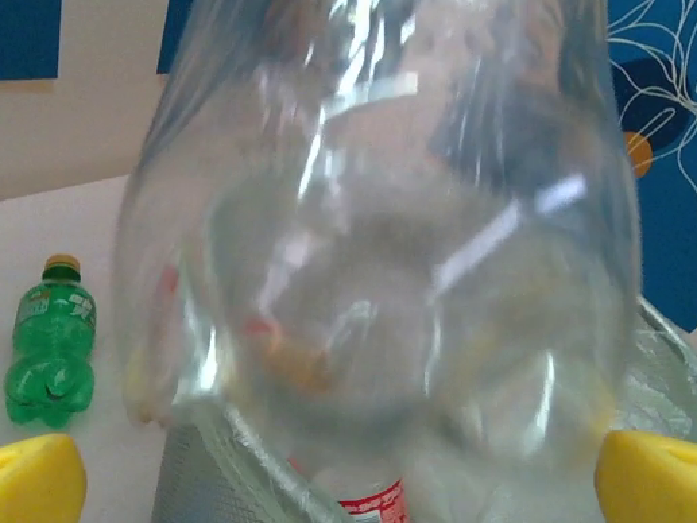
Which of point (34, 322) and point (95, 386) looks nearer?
point (34, 322)

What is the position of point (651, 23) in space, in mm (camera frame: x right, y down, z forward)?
(333, -261, 589)

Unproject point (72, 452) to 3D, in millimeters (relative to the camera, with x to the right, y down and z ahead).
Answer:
(-48, 33, 89)

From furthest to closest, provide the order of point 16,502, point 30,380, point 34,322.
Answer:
point 34,322
point 30,380
point 16,502

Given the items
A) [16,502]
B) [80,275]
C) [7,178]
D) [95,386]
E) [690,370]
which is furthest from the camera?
[7,178]

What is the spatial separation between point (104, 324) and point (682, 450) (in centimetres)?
49.7

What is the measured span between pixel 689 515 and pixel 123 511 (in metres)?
0.397

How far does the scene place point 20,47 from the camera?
1.642ft

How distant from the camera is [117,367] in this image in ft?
1.516

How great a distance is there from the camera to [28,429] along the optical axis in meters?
0.392

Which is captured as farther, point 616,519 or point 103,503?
point 103,503

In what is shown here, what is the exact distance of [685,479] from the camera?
73 millimetres

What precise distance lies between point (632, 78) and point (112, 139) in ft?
2.051

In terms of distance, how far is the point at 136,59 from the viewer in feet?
1.998

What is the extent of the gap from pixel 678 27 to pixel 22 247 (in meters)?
0.727

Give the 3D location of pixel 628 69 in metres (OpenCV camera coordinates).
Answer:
(0.321, -0.220, 0.614)

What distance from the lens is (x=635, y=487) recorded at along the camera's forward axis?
8.4 centimetres

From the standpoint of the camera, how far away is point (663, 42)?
0.588 metres

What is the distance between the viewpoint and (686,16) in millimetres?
570

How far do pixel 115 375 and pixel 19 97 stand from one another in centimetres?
30.9

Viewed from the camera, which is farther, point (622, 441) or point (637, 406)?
point (637, 406)

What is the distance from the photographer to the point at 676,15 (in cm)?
57.6

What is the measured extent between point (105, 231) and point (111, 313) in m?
0.126
